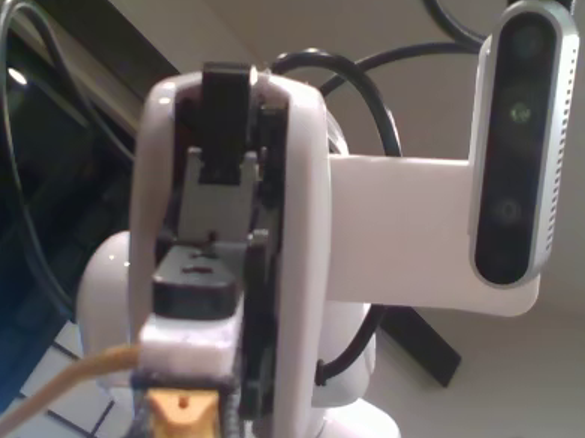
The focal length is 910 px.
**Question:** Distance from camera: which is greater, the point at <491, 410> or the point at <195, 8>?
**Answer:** The point at <491, 410>, I'd say.

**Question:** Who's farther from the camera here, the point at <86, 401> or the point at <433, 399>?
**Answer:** Probably the point at <433, 399>.

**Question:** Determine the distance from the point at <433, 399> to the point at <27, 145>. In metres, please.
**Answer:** Around 1.78 metres, point to point.

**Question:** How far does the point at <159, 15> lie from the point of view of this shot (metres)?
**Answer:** Around 2.61 metres.

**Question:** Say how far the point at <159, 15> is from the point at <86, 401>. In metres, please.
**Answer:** Close to 1.10 metres.

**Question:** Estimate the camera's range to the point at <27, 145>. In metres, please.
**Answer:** About 2.92 metres from the camera.

